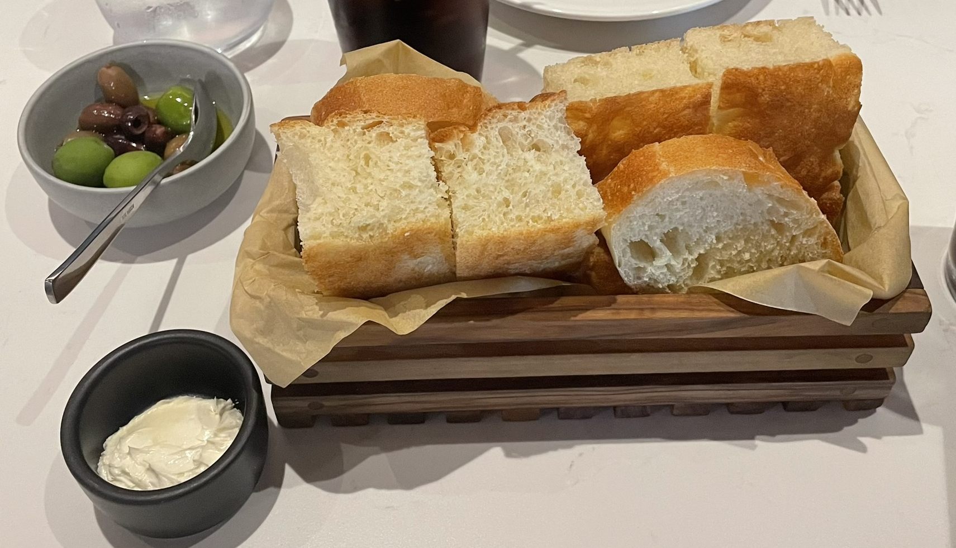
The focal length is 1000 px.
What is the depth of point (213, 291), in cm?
46.6
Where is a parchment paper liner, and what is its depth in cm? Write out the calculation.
Position in the image: (330, 319)
Edge pixels: (234, 281), (908, 238)
Apparent size = sqrt((908 - 234)^2 + (281 - 238)^2) = 675 px
Actual size ≈ 25.7 cm
Distance = focal length * actual size / apparent size = 1000 * 25.7 / 675 = 38.1 cm
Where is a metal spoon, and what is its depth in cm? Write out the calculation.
Position in the image: (137, 197)
Edge pixels: (49, 299), (213, 105)
Apparent size = sqrt((213 - 49)^2 + (299 - 105)^2) = 254 px
Actual size ≈ 11.1 cm
Distance = focal length * actual size / apparent size = 1000 * 11.1 / 254 = 43.7 cm
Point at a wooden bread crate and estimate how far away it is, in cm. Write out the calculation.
Position in the image: (606, 360)
Edge pixels: (271, 393), (912, 341)
Apparent size = sqrt((912 - 271)^2 + (393 - 341)^2) = 643 px
Actual size ≈ 25.1 cm
Distance = focal length * actual size / apparent size = 1000 * 25.1 / 643 = 39.0 cm
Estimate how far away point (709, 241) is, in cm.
38.9
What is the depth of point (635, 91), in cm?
41.0
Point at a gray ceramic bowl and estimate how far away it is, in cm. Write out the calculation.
Position in the image: (148, 79)
Edge pixels: (18, 142), (253, 115)
Apparent size = sqrt((253 - 18)^2 + (142 - 115)^2) = 237 px
Actual size ≈ 11.4 cm
Distance = focal length * actual size / apparent size = 1000 * 11.4 / 237 = 48.1 cm
